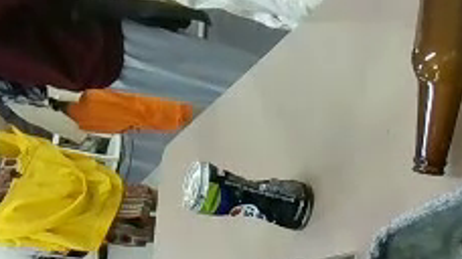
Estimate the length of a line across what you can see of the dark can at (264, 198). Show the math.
Real size ≈ 13.9 cm
Edges: (186, 185), (313, 207)
Size in the image = sqrt((313 - 186)^2 + (207 - 185)^2) = 129 px
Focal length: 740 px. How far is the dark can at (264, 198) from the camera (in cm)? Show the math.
Distance from the camera = focal length * real size / size in the image = 740 * 13.9 / 129 = 79.7 cm
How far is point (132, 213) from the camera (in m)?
2.876
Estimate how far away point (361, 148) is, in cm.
70.9
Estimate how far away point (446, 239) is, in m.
0.504
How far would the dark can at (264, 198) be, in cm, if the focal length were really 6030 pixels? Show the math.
Distance from the camera = focal length * real size / size in the image = 6030 * 13.9 / 129 = 649.7 cm
